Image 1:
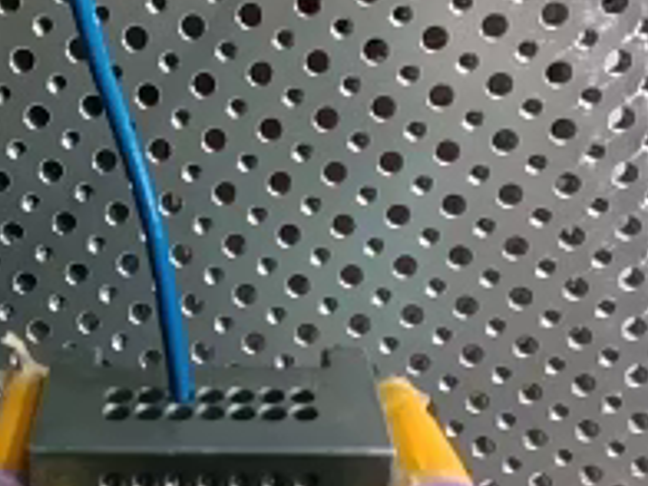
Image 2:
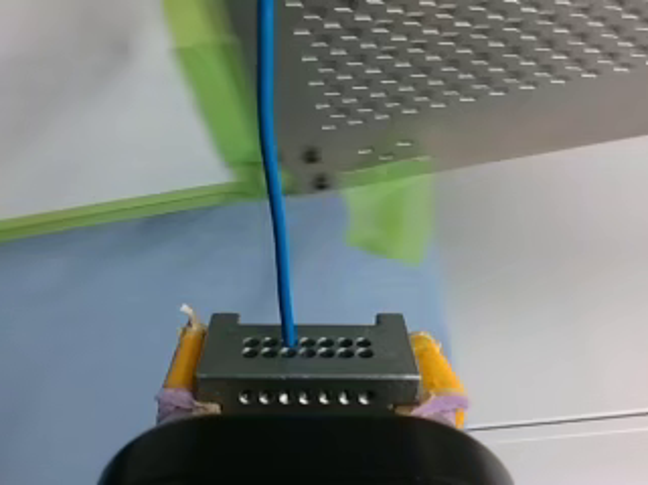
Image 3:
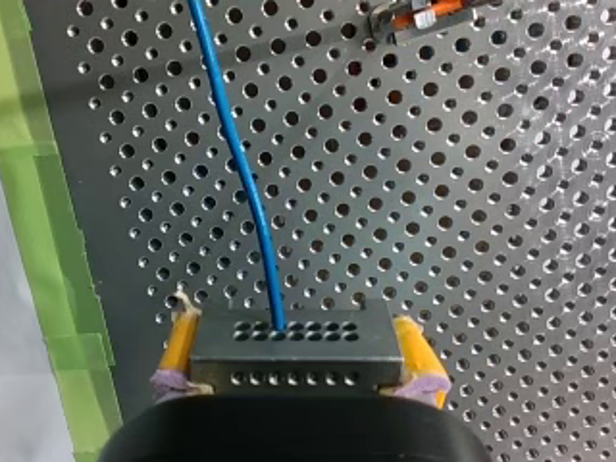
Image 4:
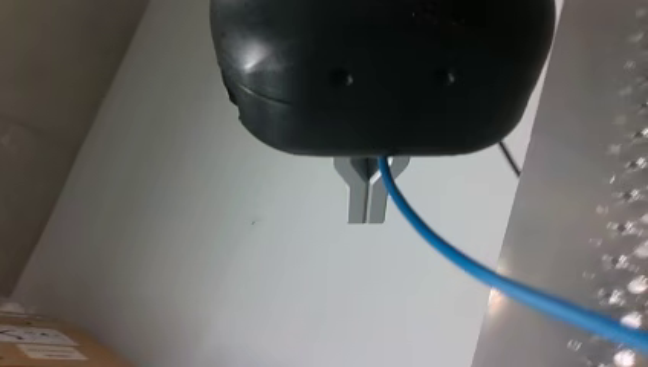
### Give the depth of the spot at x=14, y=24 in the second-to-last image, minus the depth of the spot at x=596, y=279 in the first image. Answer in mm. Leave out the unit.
-60

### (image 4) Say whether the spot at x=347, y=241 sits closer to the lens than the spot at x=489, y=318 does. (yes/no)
no

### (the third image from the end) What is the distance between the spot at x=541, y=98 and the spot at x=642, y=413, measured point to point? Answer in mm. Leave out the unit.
528

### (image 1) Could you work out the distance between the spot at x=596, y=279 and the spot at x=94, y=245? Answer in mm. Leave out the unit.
186

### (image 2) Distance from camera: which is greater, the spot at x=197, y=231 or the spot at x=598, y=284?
spot at x=598, y=284

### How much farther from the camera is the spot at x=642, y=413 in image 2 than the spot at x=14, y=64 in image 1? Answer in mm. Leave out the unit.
443

